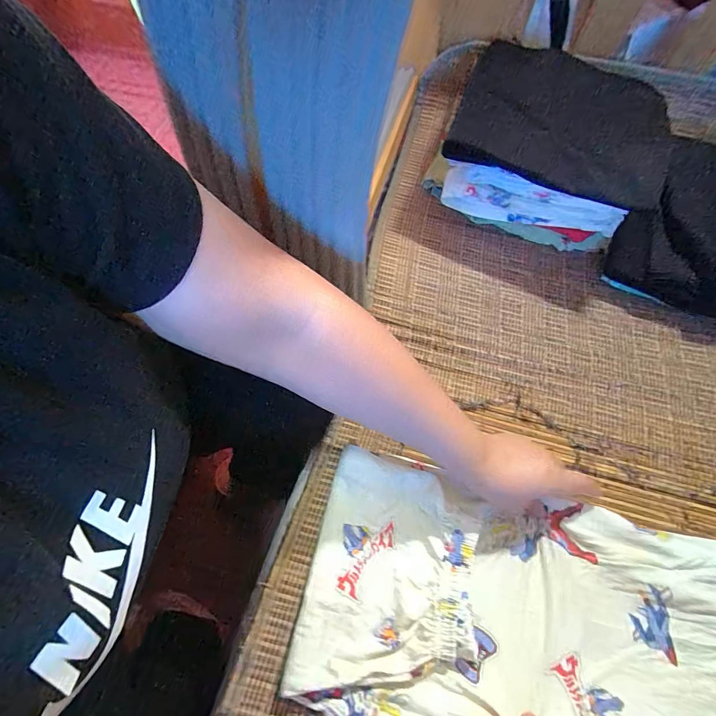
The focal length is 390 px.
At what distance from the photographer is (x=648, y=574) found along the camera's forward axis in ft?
1.193

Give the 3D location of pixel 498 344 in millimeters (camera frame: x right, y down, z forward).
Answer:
(168, -16, 462)

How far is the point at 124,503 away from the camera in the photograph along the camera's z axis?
0.706 feet

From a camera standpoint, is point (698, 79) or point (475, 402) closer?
point (475, 402)

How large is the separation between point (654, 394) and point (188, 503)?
606 millimetres

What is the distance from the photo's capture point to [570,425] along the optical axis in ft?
1.415

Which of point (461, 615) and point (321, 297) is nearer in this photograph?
point (321, 297)

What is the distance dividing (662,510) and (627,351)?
0.180 metres

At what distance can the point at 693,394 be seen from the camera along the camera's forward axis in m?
0.444

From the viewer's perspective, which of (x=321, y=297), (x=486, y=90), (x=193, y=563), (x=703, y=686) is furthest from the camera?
(x=486, y=90)

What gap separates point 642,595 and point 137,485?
44.1 cm

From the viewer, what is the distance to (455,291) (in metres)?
0.480

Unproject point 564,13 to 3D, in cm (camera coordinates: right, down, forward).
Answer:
(31.8, -53.1, 59.4)

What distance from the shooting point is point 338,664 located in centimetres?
31.9

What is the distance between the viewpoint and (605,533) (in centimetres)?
37.8

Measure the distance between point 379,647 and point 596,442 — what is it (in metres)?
0.304

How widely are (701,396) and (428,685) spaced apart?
42.5 centimetres

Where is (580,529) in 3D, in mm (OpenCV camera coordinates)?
(220, 169, 380)

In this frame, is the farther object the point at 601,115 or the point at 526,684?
the point at 601,115

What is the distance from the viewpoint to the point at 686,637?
0.347m

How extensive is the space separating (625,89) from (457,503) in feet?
1.820

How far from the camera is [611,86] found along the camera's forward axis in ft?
1.625

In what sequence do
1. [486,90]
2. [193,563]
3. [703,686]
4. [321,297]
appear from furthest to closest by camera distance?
[486,90], [193,563], [703,686], [321,297]
